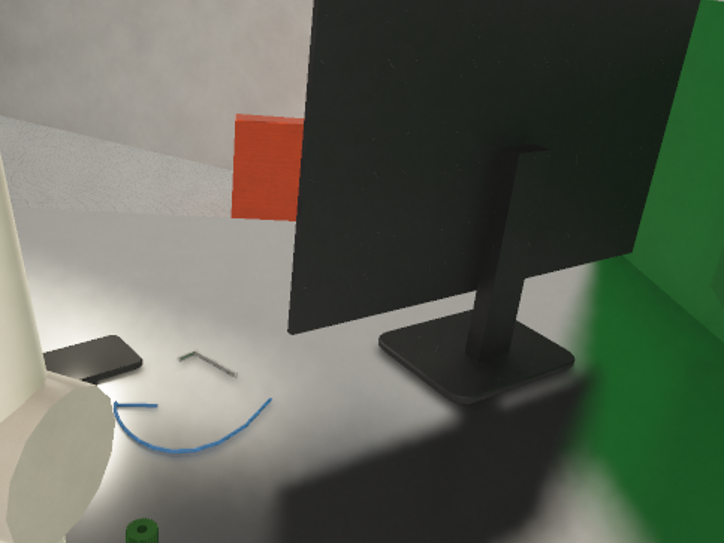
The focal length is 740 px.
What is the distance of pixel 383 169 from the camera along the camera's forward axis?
757mm

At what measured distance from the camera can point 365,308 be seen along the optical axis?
2.693ft

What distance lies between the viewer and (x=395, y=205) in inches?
30.97

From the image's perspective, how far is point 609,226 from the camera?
3.430ft

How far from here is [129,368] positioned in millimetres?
848

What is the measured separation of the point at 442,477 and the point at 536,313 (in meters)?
0.433

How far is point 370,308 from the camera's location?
0.825m

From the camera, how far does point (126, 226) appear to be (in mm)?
1246

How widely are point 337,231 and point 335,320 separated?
10.6 centimetres

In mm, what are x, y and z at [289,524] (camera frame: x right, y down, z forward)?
(-64, 224, 662)

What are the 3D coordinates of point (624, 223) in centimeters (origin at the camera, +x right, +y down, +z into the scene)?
(37.1, -6.8, 106.5)

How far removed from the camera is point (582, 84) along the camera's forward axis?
35.09 inches

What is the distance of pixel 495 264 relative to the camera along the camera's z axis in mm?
888

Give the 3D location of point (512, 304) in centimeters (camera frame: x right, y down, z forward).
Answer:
(18.7, 4.1, 93.5)

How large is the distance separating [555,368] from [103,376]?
548mm
